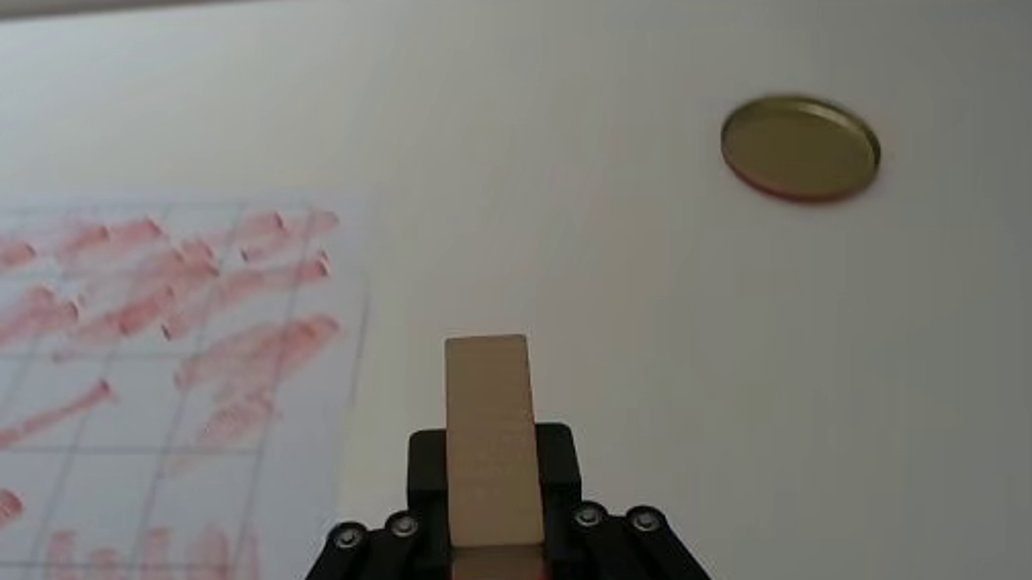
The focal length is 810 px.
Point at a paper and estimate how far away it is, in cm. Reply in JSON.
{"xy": [82, 402], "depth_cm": 29.1}
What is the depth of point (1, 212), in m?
0.358
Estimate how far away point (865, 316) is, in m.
0.298
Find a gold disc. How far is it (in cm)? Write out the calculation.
Pixel: (801, 150)
Opposite edges: (723, 149), (879, 149)
Size in pixels = 879 - 723 = 156 px
Actual size ~ 6.6 cm
Distance from the camera = focal length * actual size / size in pixels = 810 * 6.6 / 156 = 34.3 cm
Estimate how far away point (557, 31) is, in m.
0.420
